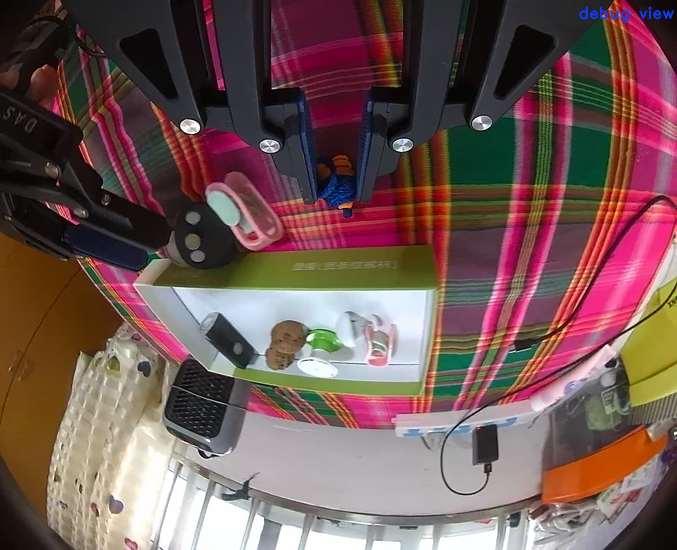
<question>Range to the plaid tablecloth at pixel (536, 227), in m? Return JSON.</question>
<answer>{"result_m": 0.124}</answer>
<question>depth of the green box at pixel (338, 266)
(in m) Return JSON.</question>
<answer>{"result_m": 0.144}</answer>
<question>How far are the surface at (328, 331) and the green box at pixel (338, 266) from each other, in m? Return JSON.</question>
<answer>{"result_m": 0.092}</answer>
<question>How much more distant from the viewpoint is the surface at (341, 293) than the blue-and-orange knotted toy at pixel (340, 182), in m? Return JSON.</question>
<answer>{"result_m": 0.071}</answer>
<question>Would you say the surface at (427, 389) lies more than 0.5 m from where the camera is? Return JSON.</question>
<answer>{"result": false}</answer>
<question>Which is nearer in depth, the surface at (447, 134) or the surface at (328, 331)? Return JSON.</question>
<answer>{"result": "surface at (447, 134)"}</answer>
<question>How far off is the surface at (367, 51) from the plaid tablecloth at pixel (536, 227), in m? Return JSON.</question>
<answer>{"result_m": 0.134}</answer>
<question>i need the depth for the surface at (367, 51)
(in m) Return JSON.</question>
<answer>{"result_m": 0.086}</answer>
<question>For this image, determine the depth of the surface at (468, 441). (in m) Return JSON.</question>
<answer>{"result_m": 0.411}</answer>
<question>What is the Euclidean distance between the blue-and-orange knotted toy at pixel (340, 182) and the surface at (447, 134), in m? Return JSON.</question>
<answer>{"result_m": 0.057}</answer>
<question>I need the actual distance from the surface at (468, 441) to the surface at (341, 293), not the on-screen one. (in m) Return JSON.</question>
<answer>{"result_m": 0.508}</answer>
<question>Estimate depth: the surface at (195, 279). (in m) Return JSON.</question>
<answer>{"result_m": 0.161}</answer>
